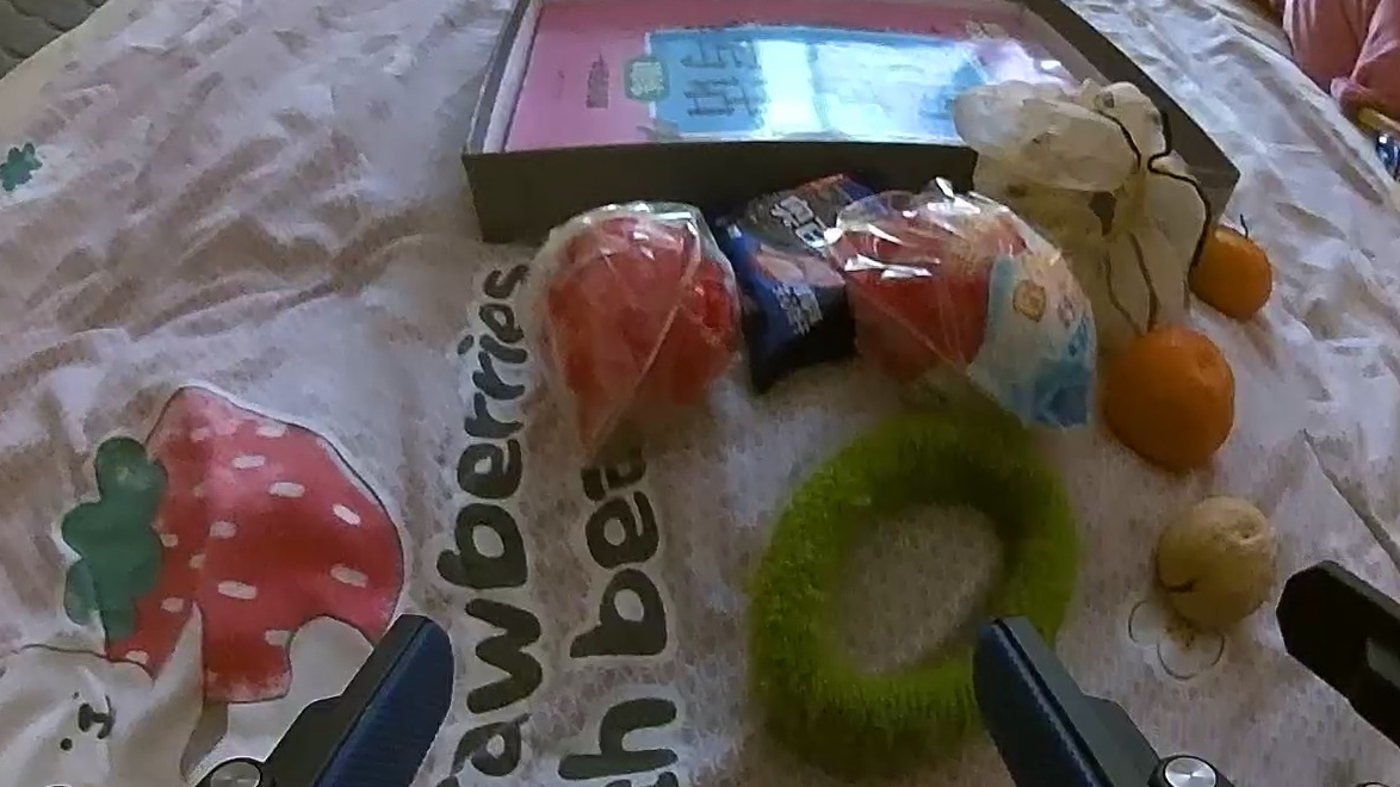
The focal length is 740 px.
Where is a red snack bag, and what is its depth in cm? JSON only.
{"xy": [643, 329], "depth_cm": 15.4}
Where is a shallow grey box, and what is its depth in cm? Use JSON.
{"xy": [732, 186], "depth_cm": 23.1}
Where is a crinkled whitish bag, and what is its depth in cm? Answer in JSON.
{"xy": [1090, 168], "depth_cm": 18.4}
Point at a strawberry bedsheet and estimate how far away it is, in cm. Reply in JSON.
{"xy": [136, 323], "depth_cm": 20.5}
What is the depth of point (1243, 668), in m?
0.15
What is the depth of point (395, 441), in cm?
17.5
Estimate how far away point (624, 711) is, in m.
0.14
